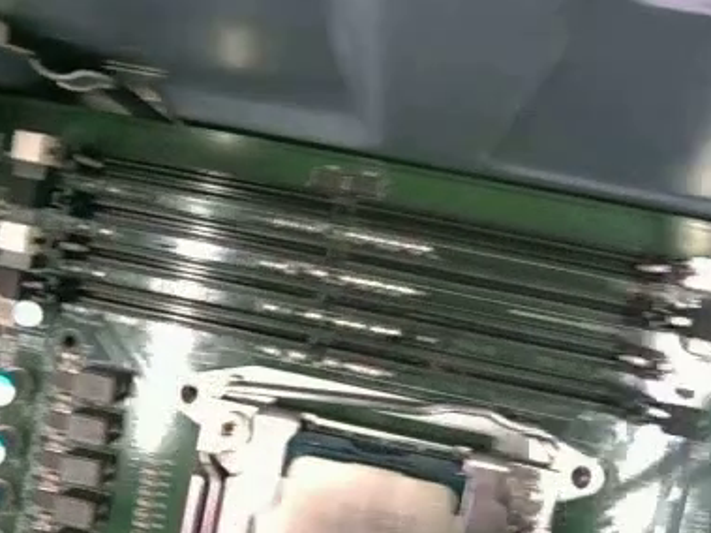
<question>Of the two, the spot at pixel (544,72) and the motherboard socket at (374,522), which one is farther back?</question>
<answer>My answer is the motherboard socket at (374,522).</answer>
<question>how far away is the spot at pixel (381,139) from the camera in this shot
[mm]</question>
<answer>Looks like 164 mm.</answer>
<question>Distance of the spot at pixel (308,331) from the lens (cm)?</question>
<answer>Somewhere near 17.6 cm.</answer>
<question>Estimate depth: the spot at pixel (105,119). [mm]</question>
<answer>About 181 mm.</answer>
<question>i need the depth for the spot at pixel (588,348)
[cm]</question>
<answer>Around 17.2 cm.</answer>
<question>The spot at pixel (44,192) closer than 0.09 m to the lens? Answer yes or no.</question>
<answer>No</answer>
